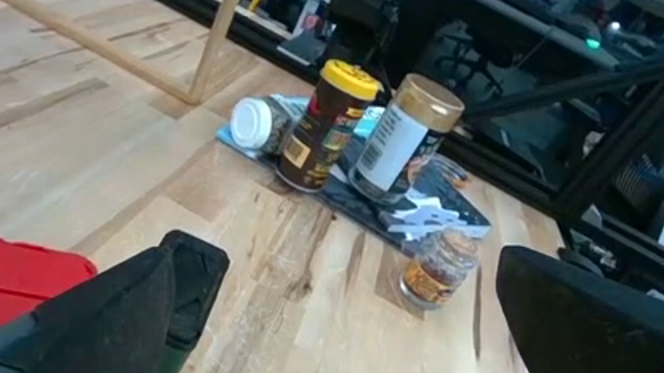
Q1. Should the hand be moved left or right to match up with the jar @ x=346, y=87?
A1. Right for the jar @ x=346, y=87.

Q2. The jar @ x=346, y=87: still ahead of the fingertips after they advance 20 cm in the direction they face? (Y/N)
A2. Y

